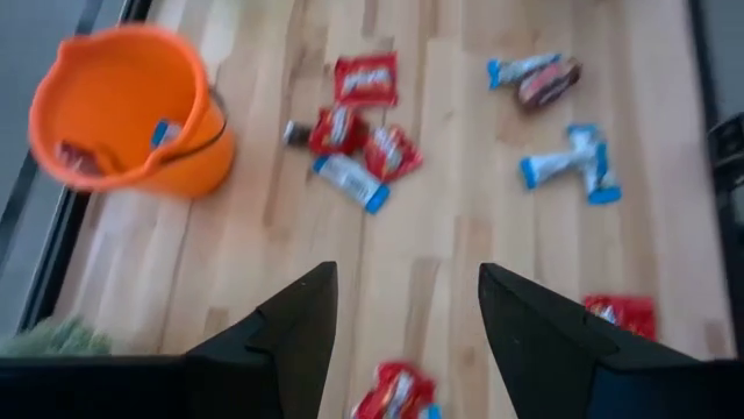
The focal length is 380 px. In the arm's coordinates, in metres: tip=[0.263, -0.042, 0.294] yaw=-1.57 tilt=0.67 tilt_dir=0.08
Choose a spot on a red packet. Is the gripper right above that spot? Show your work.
Red packet: at (365, 75)
Where the gripper would land: (404, 320)
Offset right in the image: about -0.041 m
Offset up in the image: about 0.296 m
Image right, in the arm's axes = (cos(yaw), sin(yaw)) = (cos(-1.57), sin(-1.57)) = (0.001, -1.000)
Image up, in the arm's axes = (-sin(yaw), cos(yaw)) = (1.000, 0.001)
Move = offset right * image right + offset up * image up = -0.041 * (0.001, -1.000) + 0.296 * (1.000, 0.001) = (0.296, 0.041) m
Target = tip + move = (0.263, -0.042) + (0.296, 0.041) = (0.559, -0.001) m
Length of the move = sqrt(0.296^2 + 0.041^2) = 0.299 m
Lined up (within 0.02 m)? 0.299 >= 0.02, so no
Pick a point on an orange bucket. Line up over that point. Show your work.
Orange bucket: at (124, 83)
Where the gripper would land: (404, 320)
Offset right in the image: about -0.294 m
Offset up in the image: about 0.244 m
Image right, in the arm's axes = (cos(yaw), sin(yaw)) = (cos(-1.57), sin(-1.57)) = (0.001, -1.000)
Image up, in the arm's axes = (-sin(yaw), cos(yaw)) = (1.000, 0.001)
Move = offset right * image right + offset up * image up = -0.294 * (0.001, -1.000) + 0.244 * (1.000, 0.001) = (0.244, 0.294) m
Target = tip + move = (0.263, -0.042) + (0.244, 0.294) = (0.507, 0.252) m
Length of the move = sqrt(0.244^2 + 0.294^2) = 0.382 m
Already lined up (within 0.02 m)? 0.382 >= 0.02, so no
